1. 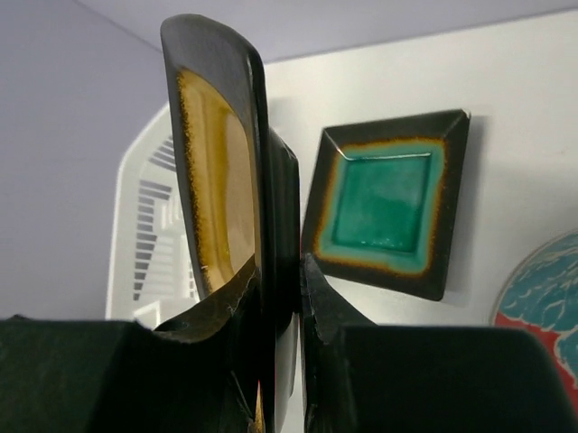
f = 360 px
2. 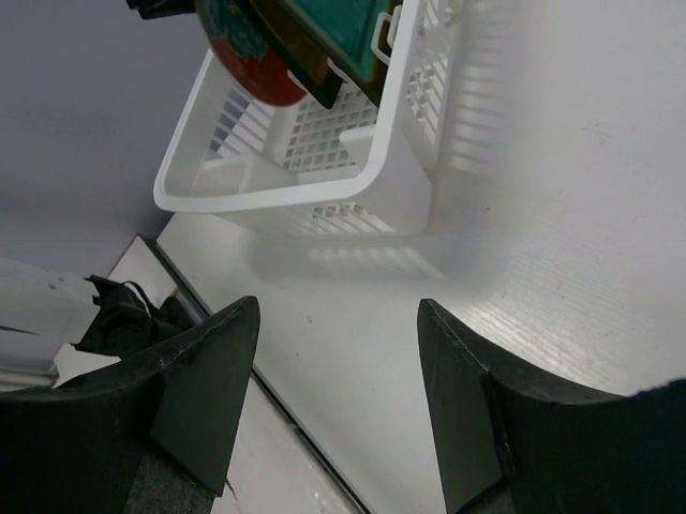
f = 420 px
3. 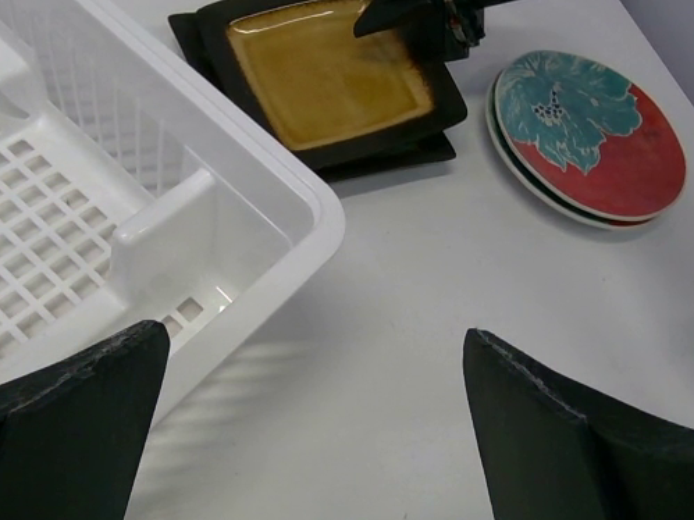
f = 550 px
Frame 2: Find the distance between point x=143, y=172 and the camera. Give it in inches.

28.0 inches

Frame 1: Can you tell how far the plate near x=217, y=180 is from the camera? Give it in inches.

9.1 inches

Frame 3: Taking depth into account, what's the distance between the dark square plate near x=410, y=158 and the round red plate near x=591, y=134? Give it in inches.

8.6 inches

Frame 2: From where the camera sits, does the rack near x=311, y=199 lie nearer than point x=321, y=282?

yep

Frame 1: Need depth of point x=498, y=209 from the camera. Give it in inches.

13.9 inches

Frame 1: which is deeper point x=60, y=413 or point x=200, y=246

point x=200, y=246

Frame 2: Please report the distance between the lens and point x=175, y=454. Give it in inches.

3.2 inches

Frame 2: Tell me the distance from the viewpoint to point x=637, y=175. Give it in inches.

13.3 inches

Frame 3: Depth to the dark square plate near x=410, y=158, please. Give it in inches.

19.4 inches

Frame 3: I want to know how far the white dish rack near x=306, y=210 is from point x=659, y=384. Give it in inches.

14.7 inches

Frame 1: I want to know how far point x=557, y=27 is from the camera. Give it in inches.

13.9 inches

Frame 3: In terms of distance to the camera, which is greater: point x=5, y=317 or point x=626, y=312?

point x=626, y=312

